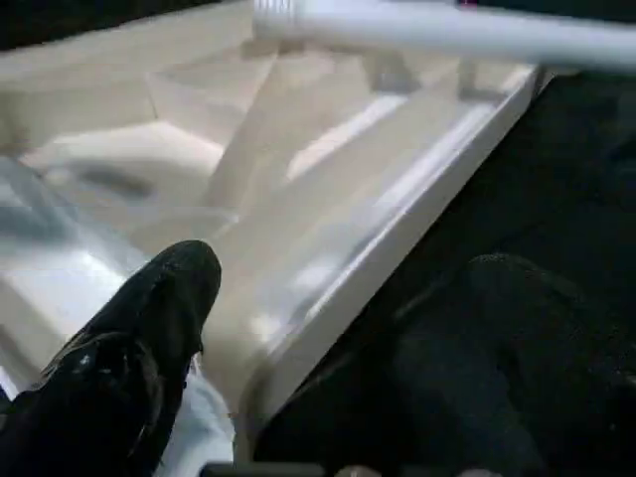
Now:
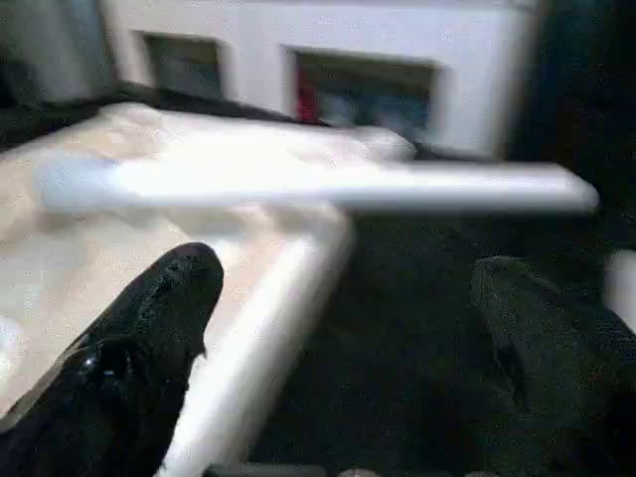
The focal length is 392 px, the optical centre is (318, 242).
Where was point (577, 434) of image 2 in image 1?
on the gripper
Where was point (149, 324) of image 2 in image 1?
on the gripper
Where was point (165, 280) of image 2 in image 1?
on the gripper
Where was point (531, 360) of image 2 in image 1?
on the gripper
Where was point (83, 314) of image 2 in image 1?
[296, 114]
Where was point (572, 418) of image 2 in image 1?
on the gripper
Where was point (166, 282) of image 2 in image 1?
on the gripper
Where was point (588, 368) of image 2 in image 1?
on the gripper
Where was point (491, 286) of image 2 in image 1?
on the gripper
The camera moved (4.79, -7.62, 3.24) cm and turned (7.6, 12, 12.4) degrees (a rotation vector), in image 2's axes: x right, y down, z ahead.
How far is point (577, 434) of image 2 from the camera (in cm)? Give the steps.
In image 1: it moves with the camera, so can't triangulate
Depth by eye ~ 6.2 cm
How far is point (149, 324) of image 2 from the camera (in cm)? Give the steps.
In image 1: it moves with the camera, so can't triangulate
Depth by eye ~ 6.5 cm
